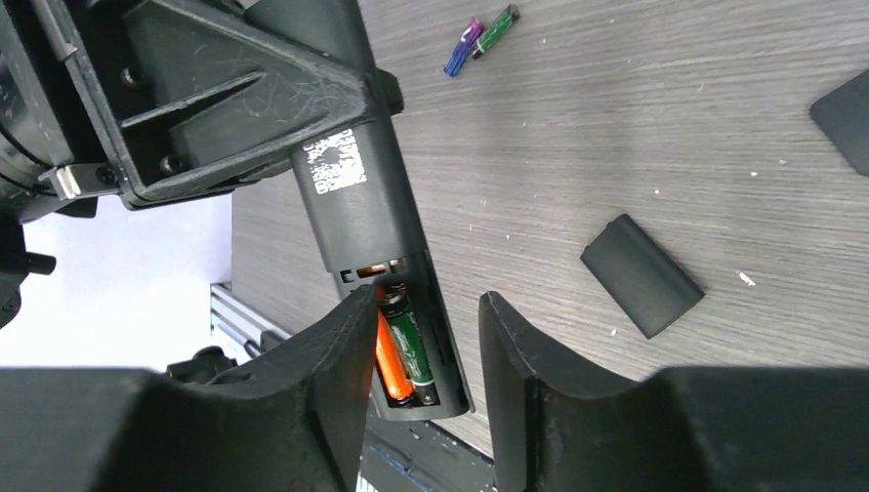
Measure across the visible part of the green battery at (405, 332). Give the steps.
True size ≈ 4.4 cm
Endpoints: (389, 290), (433, 404)
Apparent size = √((433 - 389)² + (404 - 290)²) = 122 px
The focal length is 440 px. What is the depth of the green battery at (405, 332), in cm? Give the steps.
Distance from the camera = focal length · true size / apparent size = 440 · 4.4 / 122 = 15.9 cm
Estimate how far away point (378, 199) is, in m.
0.140
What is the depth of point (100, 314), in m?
0.648
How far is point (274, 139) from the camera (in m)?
0.136
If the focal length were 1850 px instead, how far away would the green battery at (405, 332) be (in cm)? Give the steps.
Distance from the camera = focal length · true size / apparent size = 1850 · 4.4 / 122 = 66.7 cm
